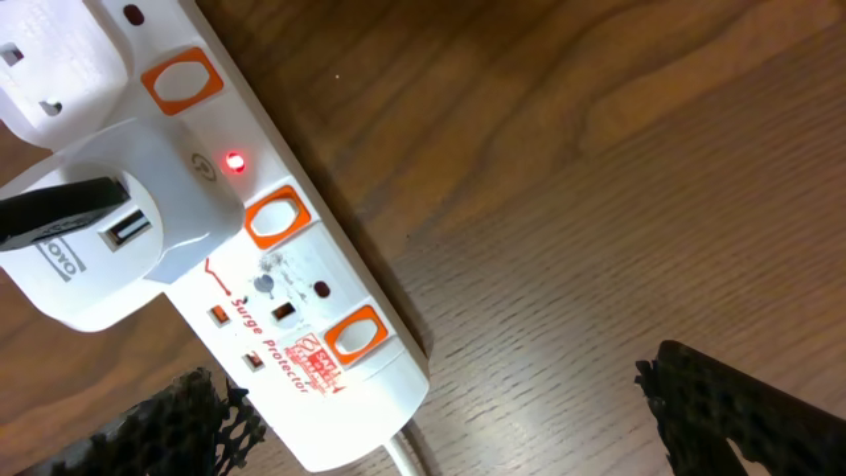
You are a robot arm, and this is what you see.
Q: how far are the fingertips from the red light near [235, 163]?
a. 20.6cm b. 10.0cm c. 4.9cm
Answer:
b.
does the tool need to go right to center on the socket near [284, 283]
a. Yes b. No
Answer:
b.
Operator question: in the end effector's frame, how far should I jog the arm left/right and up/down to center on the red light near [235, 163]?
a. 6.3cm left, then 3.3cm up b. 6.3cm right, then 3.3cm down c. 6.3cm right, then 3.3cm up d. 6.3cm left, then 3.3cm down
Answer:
a.
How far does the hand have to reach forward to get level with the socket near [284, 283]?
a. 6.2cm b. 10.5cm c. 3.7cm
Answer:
a.
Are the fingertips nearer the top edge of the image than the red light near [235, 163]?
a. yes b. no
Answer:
b.
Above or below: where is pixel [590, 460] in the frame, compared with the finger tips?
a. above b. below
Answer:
b.
